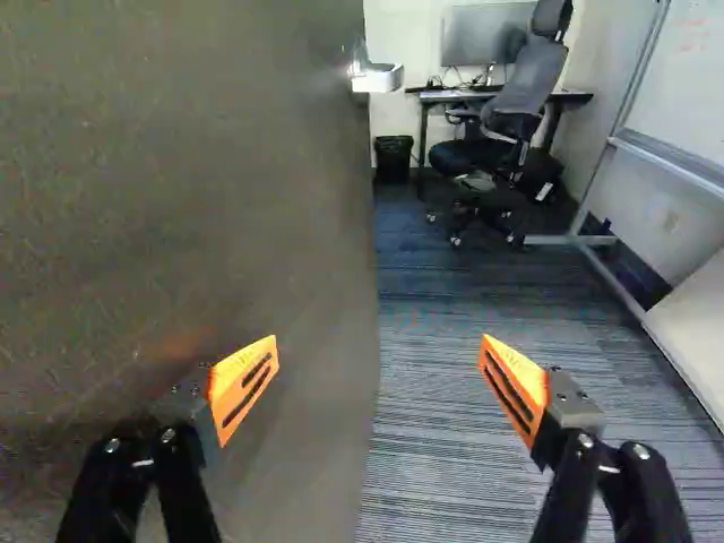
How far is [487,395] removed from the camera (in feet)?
3.351

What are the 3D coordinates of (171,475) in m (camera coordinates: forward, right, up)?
(0.090, -0.068, -0.066)

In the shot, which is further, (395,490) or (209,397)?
(395,490)

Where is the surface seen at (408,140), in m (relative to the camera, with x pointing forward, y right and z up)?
(2.493, 0.349, 1.309)

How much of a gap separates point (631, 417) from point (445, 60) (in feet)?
8.365

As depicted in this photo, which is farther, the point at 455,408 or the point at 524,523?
the point at 455,408

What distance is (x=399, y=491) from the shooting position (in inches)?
31.87

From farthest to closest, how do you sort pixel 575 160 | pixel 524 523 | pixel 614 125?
pixel 575 160 → pixel 614 125 → pixel 524 523

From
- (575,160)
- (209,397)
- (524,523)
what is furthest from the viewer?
(575,160)

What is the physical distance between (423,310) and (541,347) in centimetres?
53.6

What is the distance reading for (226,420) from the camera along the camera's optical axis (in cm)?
13.0

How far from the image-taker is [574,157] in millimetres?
2088

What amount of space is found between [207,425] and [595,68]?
2.848m

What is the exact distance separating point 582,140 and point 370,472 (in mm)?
2564

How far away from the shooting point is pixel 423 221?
2.071m

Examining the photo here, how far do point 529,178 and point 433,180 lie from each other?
846mm

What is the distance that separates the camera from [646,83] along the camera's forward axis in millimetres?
1101

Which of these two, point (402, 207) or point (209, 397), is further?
point (402, 207)

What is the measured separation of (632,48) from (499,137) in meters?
0.892

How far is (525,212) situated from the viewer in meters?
2.122

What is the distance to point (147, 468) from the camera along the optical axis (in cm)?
9.9

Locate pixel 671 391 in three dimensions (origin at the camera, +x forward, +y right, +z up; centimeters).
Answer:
(98.7, 114.8, -42.2)

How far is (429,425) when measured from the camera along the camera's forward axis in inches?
37.33
